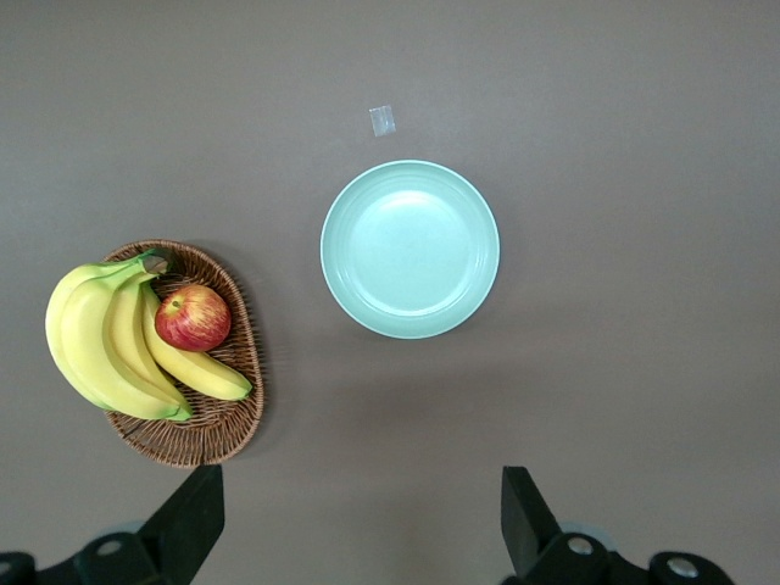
- Do we move right or left to line up with the pale mint-green plate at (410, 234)? Return JSON.
- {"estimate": "right"}
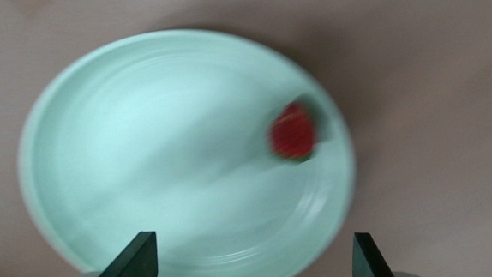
- Do we move right or left to line up with the red strawberry? Return JSON.
- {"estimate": "right"}
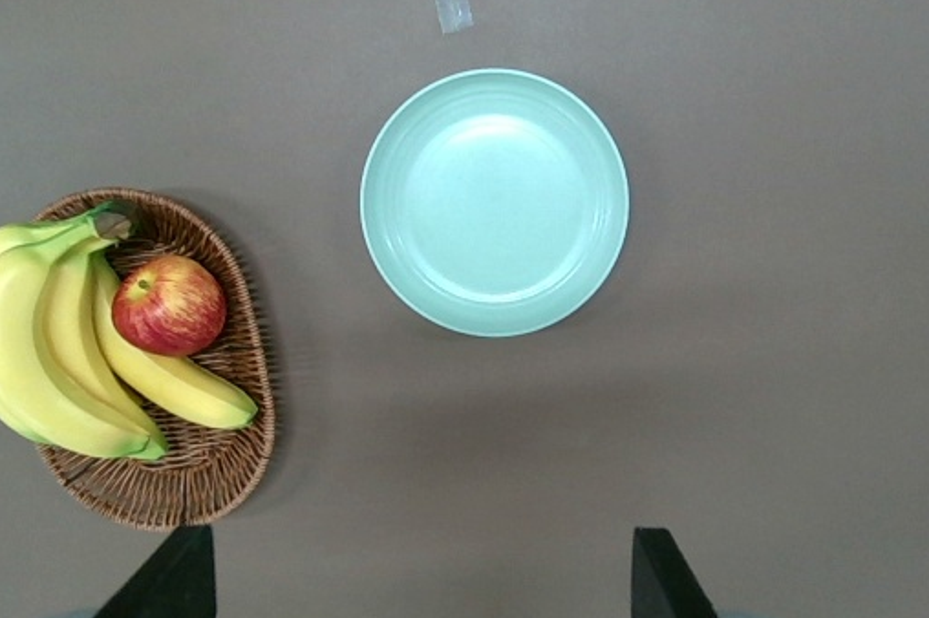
- Do we move right or left to line up with the pale mint-green plate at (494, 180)? Return JSON.
- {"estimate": "right"}
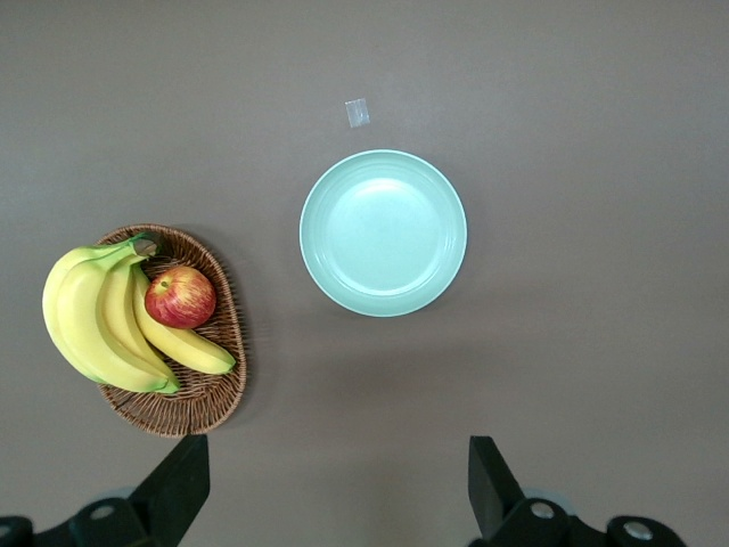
- Do we move right or left to line up with the pale mint-green plate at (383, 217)? Return JSON.
- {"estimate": "right"}
